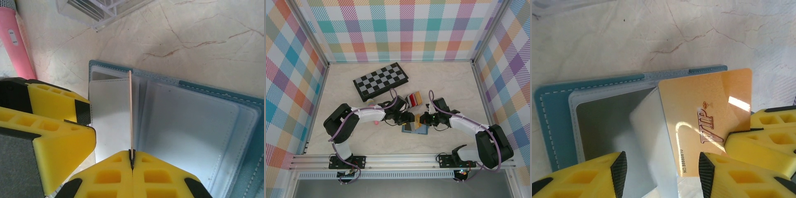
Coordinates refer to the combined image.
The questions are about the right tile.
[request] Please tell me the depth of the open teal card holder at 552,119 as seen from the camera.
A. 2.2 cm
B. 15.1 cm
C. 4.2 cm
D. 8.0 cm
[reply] D
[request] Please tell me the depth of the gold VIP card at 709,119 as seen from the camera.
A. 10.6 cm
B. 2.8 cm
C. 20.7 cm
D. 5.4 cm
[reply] A
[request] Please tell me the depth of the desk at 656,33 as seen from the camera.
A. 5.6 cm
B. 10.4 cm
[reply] B
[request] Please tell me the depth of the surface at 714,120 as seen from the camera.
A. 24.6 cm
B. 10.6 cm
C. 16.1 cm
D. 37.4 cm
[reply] B
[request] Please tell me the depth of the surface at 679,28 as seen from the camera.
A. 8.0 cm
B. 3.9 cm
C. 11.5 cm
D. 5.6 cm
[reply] C
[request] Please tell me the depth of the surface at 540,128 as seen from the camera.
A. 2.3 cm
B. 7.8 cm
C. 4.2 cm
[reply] B
